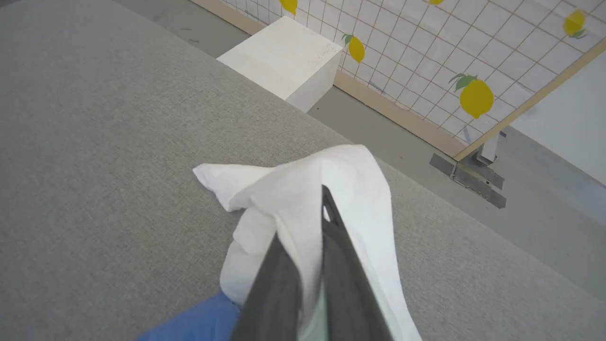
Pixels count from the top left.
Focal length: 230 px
What is the Euclidean distance between the surface at (154, 275) and the surface at (90, 235) (cm)? A rough figure will do.
6 cm.

Estimate depth: the surface at (365, 25). I need it in cm. A rough figure will do.
60 cm.

Estimate the distance from the camera to the surface at (420, 104). I need it in cm. A rough figure will do.
67 cm.

Looking at this photo, what's the depth of the surface at (425, 53) (cm)? A rough figure will do.
56 cm.

